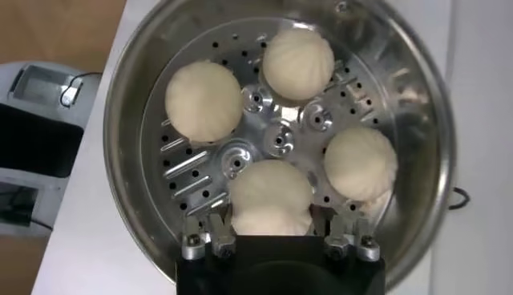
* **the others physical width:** 70 millimeters.
